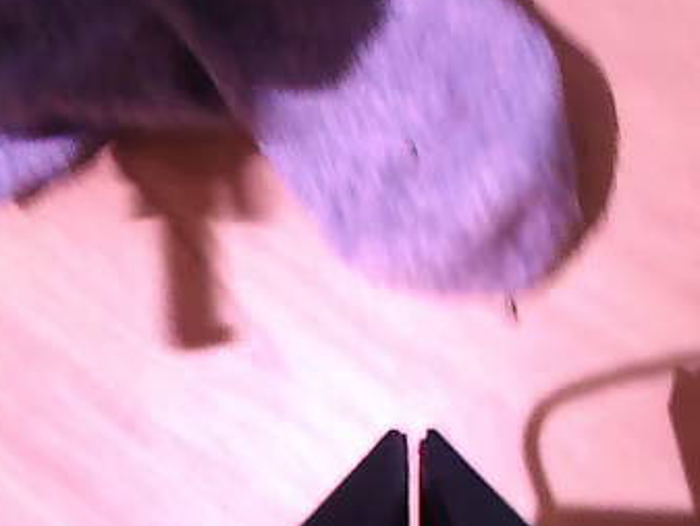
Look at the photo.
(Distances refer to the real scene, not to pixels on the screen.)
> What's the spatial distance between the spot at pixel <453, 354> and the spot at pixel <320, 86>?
Somewhere around 83 millimeters.
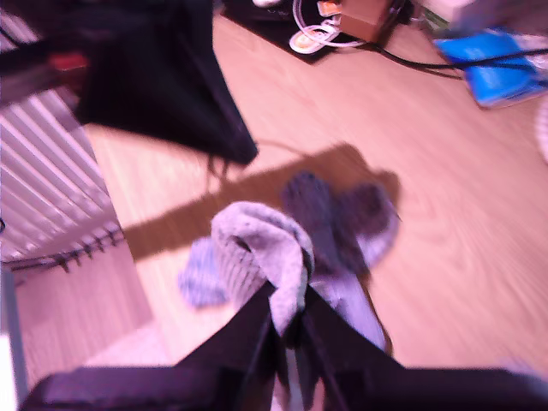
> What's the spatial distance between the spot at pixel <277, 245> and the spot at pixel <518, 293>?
Somewhere around 306 millimeters.
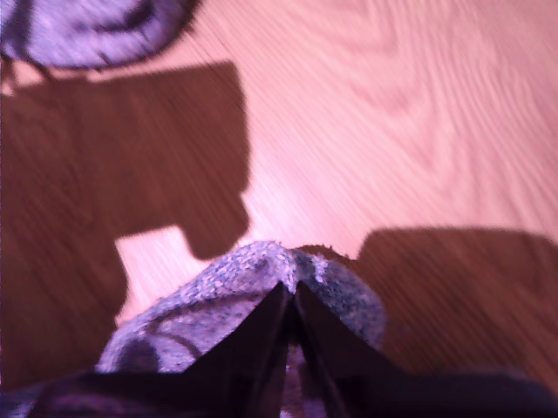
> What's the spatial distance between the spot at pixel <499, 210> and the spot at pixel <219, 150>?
Somewhere around 136 millimeters.
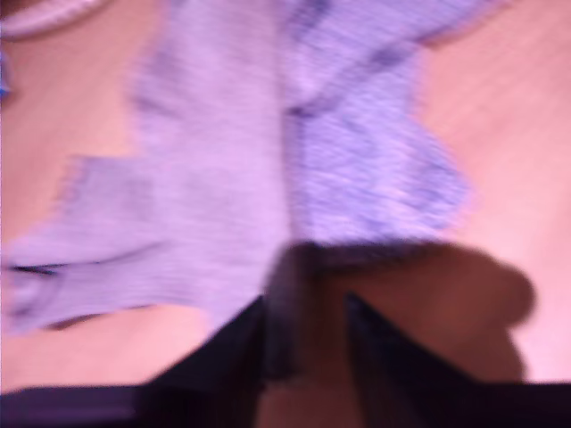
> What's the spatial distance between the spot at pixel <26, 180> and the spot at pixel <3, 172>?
Somewhere around 29 millimeters.
